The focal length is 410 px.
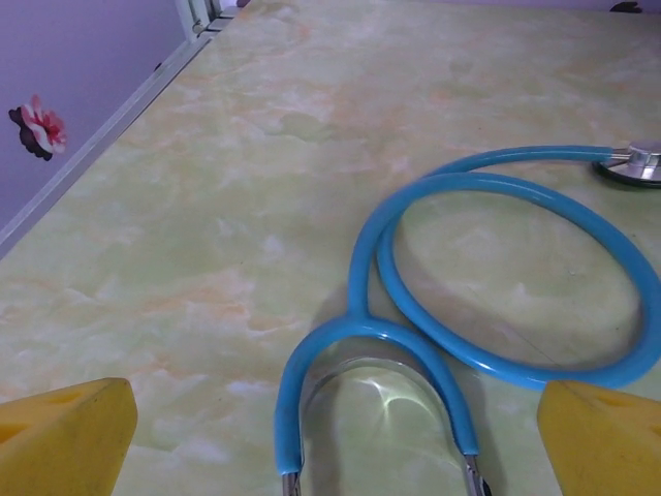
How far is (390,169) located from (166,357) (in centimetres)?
15.0

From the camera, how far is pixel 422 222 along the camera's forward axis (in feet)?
0.67

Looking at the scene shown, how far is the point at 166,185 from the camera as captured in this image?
0.23m

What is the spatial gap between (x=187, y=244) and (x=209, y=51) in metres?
0.21

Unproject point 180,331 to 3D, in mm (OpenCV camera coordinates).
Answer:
(-64, 36, 172)

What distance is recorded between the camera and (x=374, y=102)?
274 millimetres

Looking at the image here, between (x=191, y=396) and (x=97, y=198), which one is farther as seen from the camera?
(x=97, y=198)

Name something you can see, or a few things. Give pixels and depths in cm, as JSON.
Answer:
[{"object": "blue stethoscope", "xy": [471, 352], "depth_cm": 15.3}]

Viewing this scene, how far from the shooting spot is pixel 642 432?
6.8 centimetres

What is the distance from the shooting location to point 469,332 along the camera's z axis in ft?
0.54

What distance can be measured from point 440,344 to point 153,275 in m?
0.13

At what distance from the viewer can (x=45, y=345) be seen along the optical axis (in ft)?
0.56

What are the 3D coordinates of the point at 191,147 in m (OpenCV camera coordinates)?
(-0.087, -0.063, 0.253)

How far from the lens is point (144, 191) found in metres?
0.23

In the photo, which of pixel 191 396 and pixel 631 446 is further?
pixel 191 396

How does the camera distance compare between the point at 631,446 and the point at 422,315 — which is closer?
the point at 631,446

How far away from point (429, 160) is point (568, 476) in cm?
17.9

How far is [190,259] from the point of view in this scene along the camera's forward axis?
196mm
